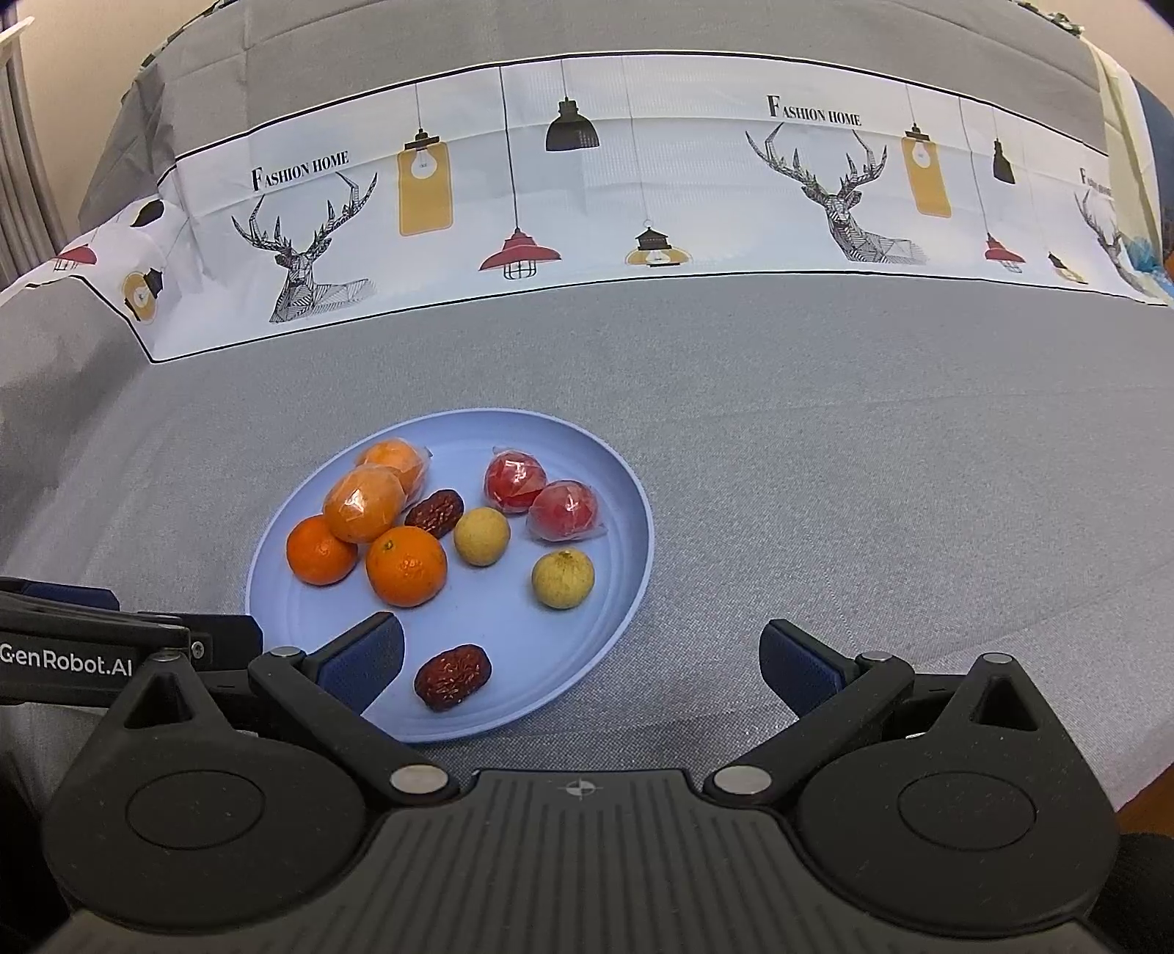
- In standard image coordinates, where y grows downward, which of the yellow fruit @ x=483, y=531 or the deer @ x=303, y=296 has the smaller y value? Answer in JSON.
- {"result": "the deer"}
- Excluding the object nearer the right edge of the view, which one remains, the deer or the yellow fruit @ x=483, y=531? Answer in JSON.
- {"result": "the deer"}
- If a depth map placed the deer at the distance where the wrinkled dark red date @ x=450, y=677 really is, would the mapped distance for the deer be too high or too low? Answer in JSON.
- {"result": "too low"}
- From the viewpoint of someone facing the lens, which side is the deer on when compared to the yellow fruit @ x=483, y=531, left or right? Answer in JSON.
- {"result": "right"}
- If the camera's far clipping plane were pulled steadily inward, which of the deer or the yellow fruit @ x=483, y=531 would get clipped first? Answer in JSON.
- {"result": "the deer"}
